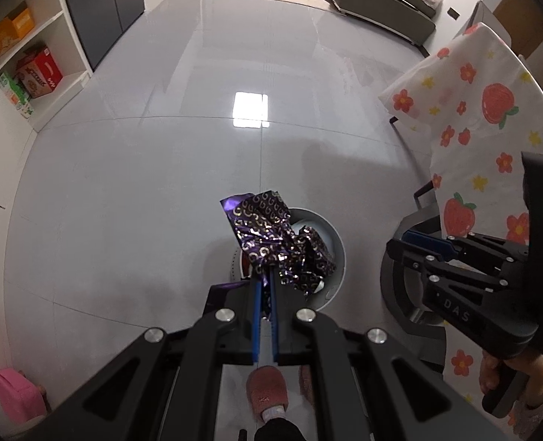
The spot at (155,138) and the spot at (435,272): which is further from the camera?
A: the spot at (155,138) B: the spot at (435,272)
A
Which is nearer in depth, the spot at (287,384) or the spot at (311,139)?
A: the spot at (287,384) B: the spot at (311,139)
A
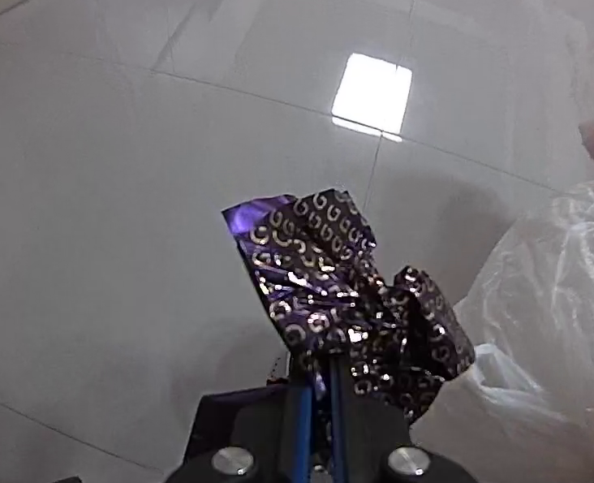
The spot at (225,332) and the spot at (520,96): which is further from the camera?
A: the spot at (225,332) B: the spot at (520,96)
B
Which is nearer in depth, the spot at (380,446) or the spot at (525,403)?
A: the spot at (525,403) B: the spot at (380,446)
B
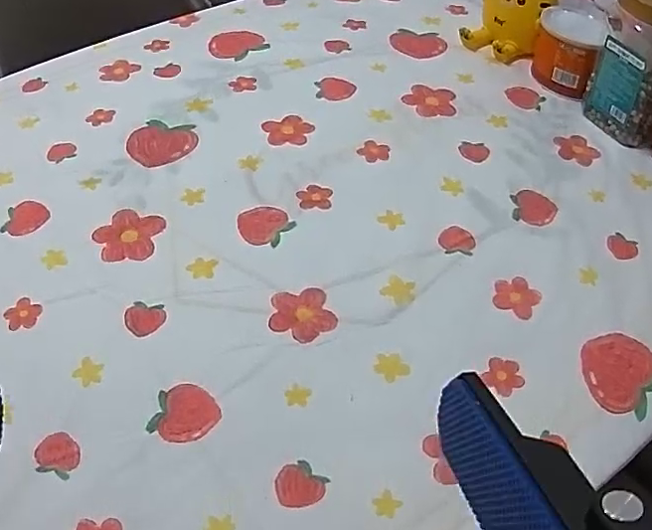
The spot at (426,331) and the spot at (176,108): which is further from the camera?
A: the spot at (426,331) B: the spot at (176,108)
B
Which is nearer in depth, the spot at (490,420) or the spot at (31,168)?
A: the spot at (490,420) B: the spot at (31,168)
A
